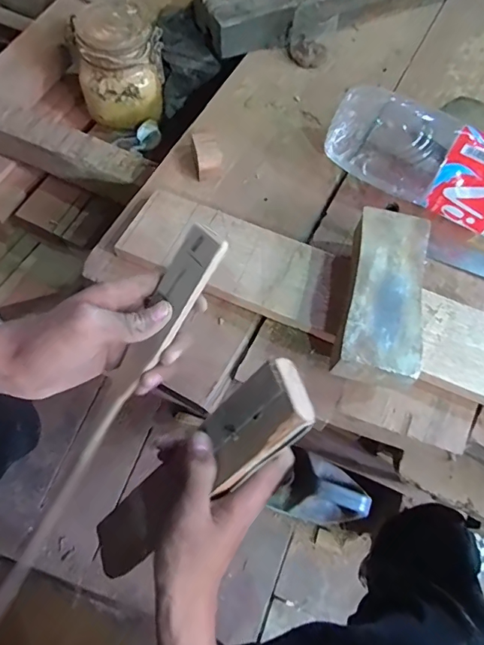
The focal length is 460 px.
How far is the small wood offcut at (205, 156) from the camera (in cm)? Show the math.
Edges: (201, 132), (209, 178)
True span ≈ 5.2 cm
Span in pixels = √((209 - 201)² + (178 - 132)²) = 47 px
Distance = focal length · true span / span in pixels = 460 · 5.2 / 47 = 50.9 cm
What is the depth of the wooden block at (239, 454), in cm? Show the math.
Edges: (102, 568), (302, 383)
True span ≈ 20.3 cm
Span in pixels = √((302 - 102)² + (568 - 383)²) = 272 px
Distance = focal length · true span / span in pixels = 460 · 20.3 / 272 = 34.3 cm
